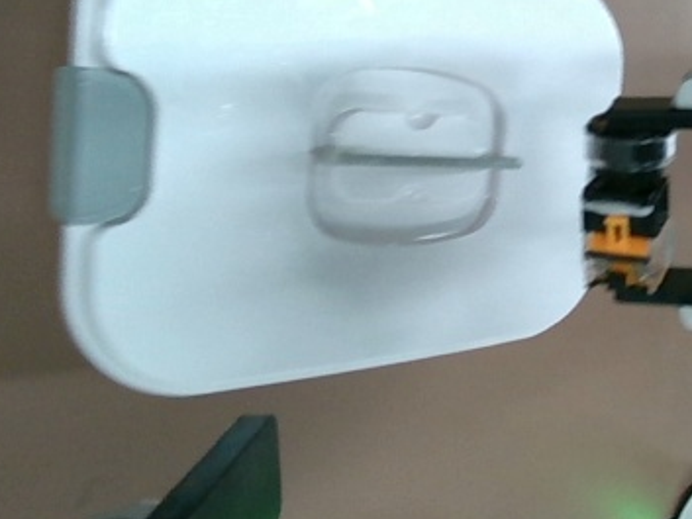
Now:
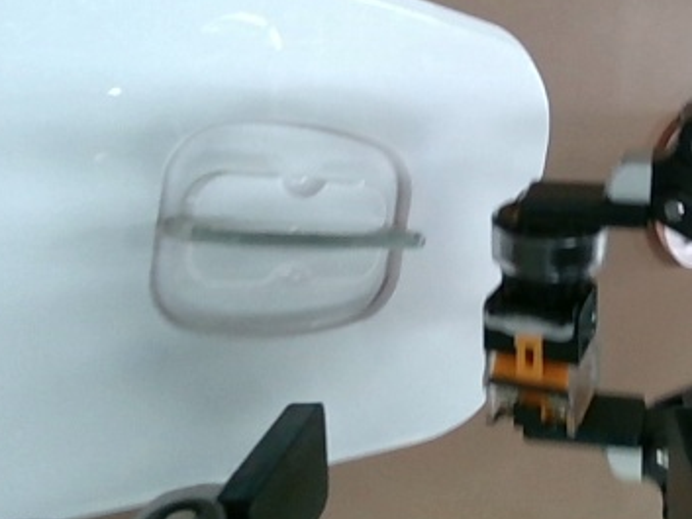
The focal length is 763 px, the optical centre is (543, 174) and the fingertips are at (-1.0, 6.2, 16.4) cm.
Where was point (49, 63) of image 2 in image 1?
[230, 26]
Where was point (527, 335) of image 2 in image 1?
[616, 216]
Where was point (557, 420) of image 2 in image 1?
[640, 283]
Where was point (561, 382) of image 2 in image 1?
[643, 253]
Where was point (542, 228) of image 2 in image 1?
[624, 131]
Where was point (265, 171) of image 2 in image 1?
[390, 108]
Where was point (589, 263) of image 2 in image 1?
[662, 159]
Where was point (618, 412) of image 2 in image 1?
[688, 279]
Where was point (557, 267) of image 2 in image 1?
[638, 162]
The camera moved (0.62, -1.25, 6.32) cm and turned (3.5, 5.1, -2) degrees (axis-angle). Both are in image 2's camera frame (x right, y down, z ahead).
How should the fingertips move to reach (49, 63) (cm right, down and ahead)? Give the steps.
Match in image 1: (230, 26)
Lens distortion: small
Corrected for the turn = (230, 26) rotated by (-3.5, -5.1, 2) degrees = (156, 56)
Parallax in x = 156 − 49 = 107 px
Pixels from centre = 156 − 543 = -387 px
Depth = (focal length × move right − pixels from centre × move ahead) ÷ parallax = (763 × 0.62 − (-387) × 6.32) ÷ 107 = (473.06 − (-2445.84)) ÷ 107 = 2918.9 ÷ 107 = 27.3 cm
Right of the camera ≈ -17.9 cm
Down from the camera ≈ -4.0 cm
Offset = (right, down, depth) − fingertips = (-17.9, -4.0, 27.3) − (-1.0, 6.2, 16.4) = (-16.9, -10.2, 10.9) cm
Between the fingers? no
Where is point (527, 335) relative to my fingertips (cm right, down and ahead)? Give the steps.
Match in image 1: (616, 216)
Lens distortion: small
Corrected for the turn = (616, 216) rotated by (-3.5, -5.1, 2) degrees = (546, 264)
Parallax in y = 264 − 335 = -71 px
Pixels from centre = 264 − 174 = 90 px
Depth = (focal length × move down − pixels from centre × move ahead) ÷ parallax = (763 × (-1.25) − 90 × 6.32) ÷ (-71) = (-953.75 − 568.8) ÷ (-71) = -1522.55 ÷ (-71) = 21.4 cm
Right of the camera = (x − centre x) × depth ÷ focal length = (527 − 543) × 21.4 ÷ 763 = -0.4 cm
Down from the camera = (y − centre y) × depth ÷ focal length = (335 − 174) × 21.4 ÷ 763 = 4.5 cm
Offset = (right, down, depth) − fingertips = (-0.4, 4.5, 21.4) − (-1.0, 6.2, 16.4) = (0.6, -1.7, 5.0) cm
Between the fingers? no
